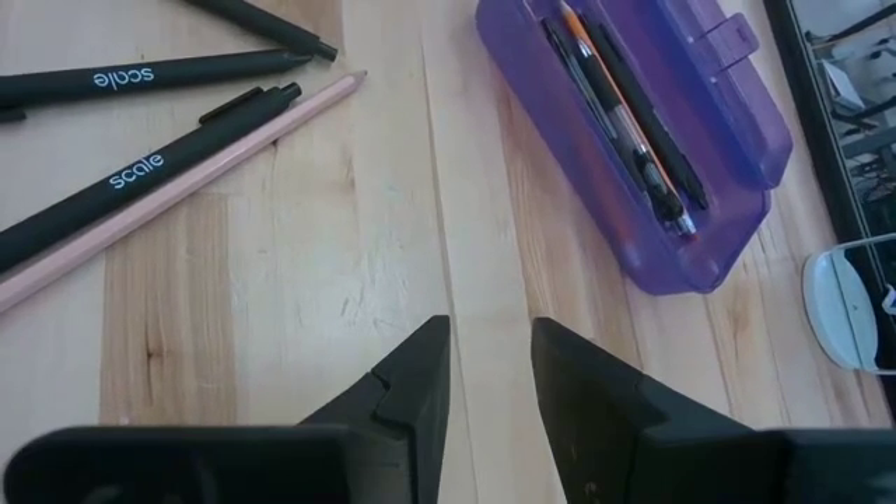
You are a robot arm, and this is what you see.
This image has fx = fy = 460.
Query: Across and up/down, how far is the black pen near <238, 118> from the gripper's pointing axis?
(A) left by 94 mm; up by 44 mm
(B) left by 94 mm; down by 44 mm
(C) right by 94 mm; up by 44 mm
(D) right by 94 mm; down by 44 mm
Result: (A)
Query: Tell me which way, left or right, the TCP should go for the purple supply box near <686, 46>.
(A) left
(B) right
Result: (B)
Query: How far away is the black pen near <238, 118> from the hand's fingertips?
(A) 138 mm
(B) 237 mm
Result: (A)
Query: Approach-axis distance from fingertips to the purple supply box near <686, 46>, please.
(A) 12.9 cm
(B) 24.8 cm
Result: (B)
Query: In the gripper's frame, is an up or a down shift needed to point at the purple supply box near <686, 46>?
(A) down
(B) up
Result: (B)
